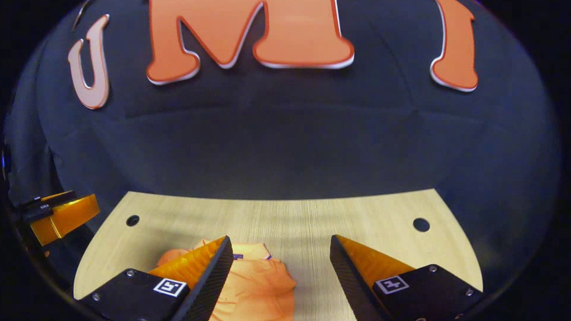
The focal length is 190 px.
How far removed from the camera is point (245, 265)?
1.052 feet

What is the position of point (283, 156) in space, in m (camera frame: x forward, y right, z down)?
(0.392, -0.004, -0.009)

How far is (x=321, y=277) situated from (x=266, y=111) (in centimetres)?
37.4

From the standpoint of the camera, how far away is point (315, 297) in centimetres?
26.0

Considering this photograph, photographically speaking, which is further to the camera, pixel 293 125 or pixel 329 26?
pixel 293 125

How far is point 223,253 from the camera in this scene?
0.12 metres

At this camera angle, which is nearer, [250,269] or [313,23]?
[313,23]

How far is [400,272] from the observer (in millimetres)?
73

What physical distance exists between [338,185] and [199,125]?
0.36 metres

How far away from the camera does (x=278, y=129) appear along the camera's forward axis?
34.6 cm

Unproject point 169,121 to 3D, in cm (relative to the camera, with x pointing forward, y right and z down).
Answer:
(33.3, -24.2, -9.4)

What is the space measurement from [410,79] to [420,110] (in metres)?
0.08

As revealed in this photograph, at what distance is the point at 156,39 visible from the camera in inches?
7.90

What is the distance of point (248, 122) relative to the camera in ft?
1.11

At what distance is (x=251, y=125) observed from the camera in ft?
1.12

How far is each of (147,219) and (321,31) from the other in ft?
2.21

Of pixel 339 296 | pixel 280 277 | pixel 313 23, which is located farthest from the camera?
pixel 280 277

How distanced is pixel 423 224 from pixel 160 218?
73.7cm

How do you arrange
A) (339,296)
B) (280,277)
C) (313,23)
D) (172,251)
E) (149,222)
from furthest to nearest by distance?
(149,222) → (172,251) → (280,277) → (339,296) → (313,23)

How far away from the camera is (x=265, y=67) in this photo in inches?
10.32

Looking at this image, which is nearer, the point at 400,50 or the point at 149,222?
the point at 400,50

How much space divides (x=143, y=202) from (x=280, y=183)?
48.7cm

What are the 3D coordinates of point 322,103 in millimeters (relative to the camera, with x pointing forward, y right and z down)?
(305, 63, -110)
